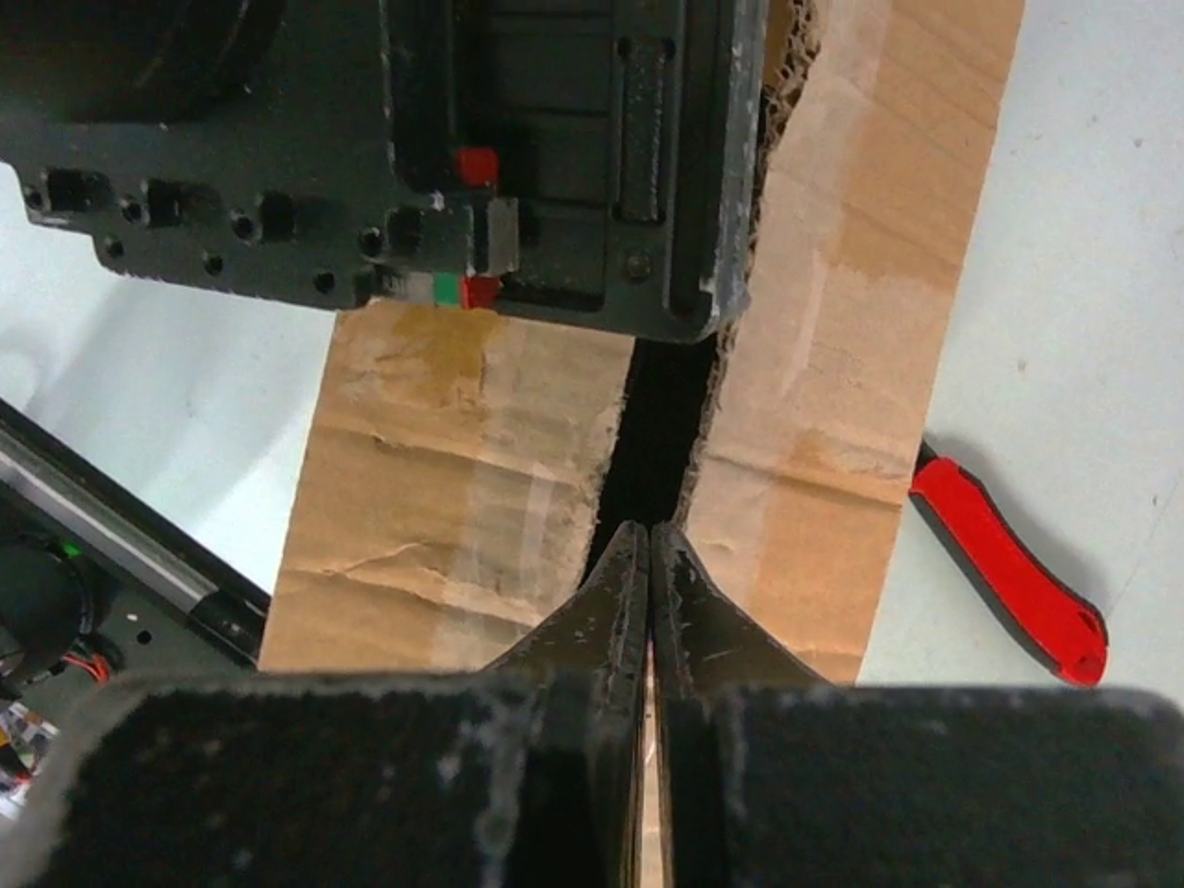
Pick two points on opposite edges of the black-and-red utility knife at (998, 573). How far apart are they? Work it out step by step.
Actual size ~ 3.1 cm
Edges: (979, 592), (1025, 549)
Size in pixels = sqrt((1025 - 979)**2 + (592 - 549)**2) = 63 px
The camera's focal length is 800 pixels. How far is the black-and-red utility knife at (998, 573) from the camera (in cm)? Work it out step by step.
Distance from the camera = focal length * actual size / size in pixels = 800 * 3.1 / 63 = 39.4 cm
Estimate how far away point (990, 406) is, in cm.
41.2
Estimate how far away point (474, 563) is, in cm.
16.0
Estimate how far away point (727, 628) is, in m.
0.094
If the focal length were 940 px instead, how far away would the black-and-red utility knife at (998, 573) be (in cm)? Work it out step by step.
Distance from the camera = focal length * actual size / size in pixels = 940 * 3.1 / 63 = 46.3 cm
